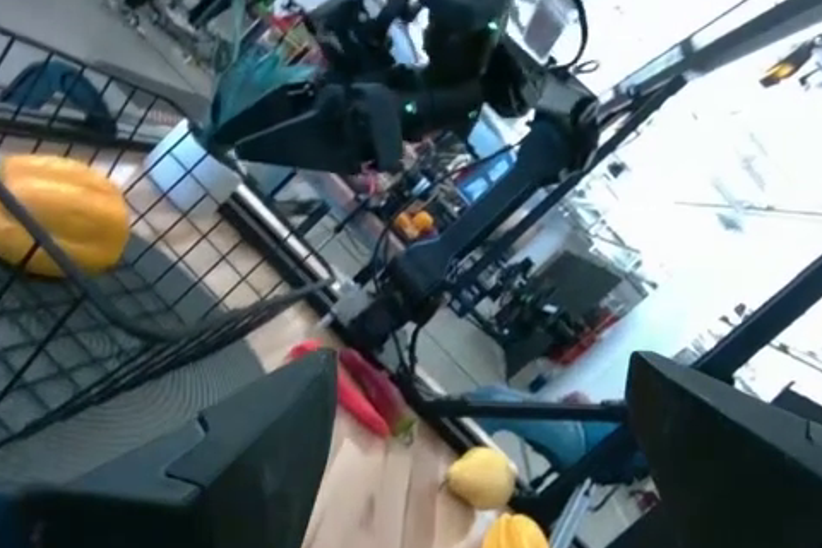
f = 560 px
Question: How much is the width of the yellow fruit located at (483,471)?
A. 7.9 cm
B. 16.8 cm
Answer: A

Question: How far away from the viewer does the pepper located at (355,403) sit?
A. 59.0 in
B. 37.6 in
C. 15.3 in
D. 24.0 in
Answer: D

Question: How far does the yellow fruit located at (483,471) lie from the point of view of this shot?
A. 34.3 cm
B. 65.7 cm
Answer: B

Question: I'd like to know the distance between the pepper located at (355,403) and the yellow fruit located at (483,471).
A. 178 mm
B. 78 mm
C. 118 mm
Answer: A

